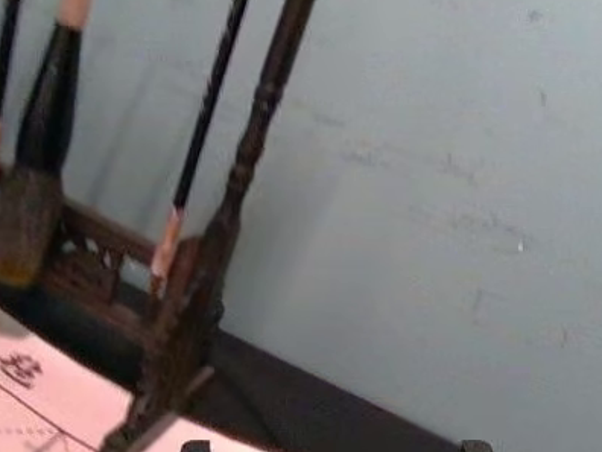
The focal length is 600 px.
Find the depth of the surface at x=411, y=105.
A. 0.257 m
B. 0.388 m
B
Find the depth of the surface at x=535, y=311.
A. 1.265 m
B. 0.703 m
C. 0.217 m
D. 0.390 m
D
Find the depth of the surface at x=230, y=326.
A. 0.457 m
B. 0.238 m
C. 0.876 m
A
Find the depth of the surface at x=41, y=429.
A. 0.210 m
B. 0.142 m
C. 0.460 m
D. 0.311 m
D
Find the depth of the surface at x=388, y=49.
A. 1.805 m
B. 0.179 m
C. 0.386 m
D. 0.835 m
C
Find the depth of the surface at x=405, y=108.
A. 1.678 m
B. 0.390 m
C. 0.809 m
B
